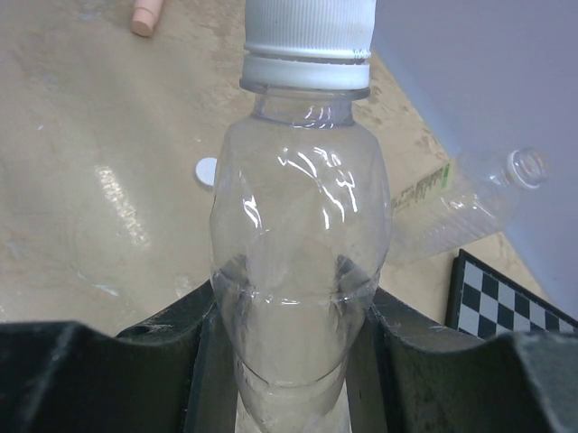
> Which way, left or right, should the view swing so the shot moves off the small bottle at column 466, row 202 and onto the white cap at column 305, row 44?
Left
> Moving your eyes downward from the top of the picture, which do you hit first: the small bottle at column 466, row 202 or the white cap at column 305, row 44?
The white cap
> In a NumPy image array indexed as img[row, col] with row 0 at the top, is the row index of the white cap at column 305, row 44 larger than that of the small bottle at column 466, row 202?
No
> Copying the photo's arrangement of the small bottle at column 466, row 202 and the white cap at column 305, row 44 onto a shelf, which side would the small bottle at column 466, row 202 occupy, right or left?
Right
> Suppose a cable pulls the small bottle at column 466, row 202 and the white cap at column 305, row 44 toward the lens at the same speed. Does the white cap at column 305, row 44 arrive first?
Yes
